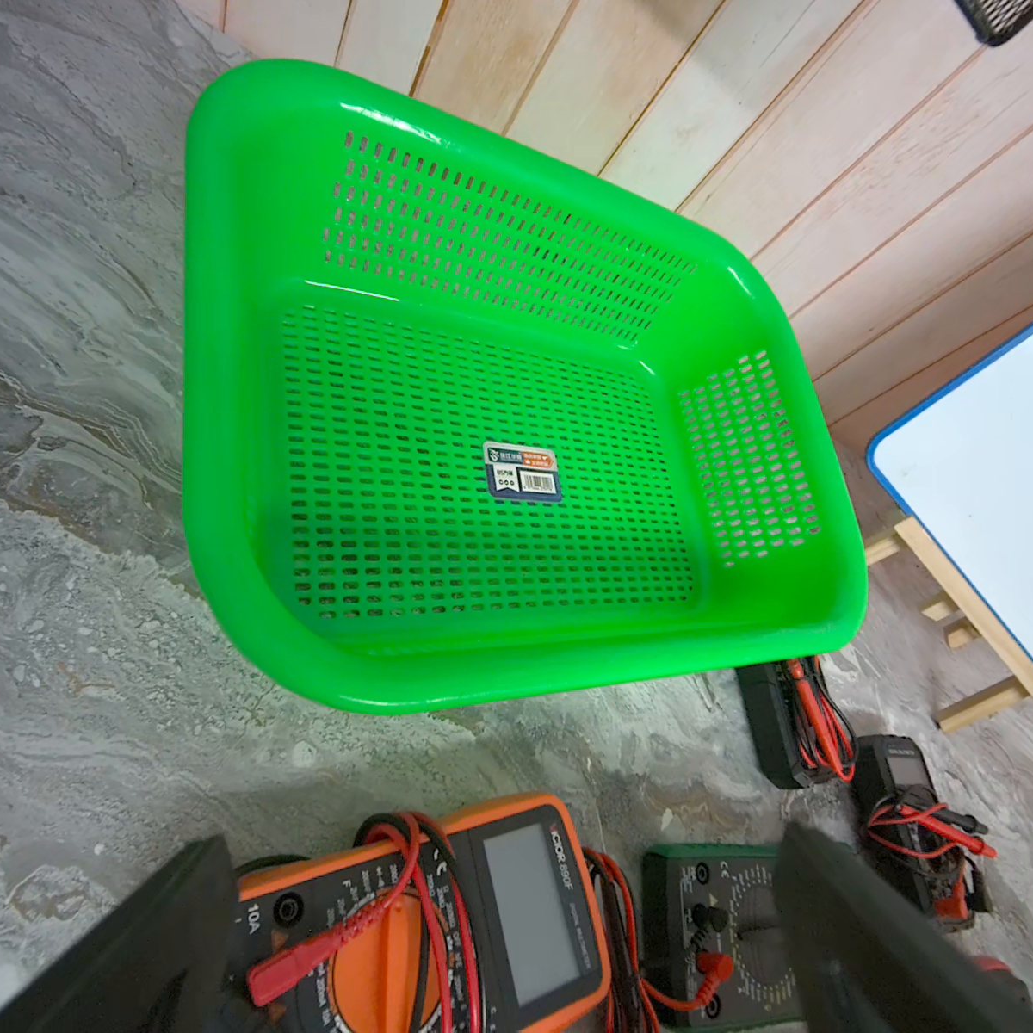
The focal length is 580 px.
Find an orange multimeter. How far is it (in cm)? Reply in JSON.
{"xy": [510, 894], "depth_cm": 23.7}
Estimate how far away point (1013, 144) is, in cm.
37.2
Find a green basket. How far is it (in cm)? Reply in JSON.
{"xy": [476, 338], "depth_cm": 37.8}
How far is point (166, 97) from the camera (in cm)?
32.4
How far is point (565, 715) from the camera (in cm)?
32.6
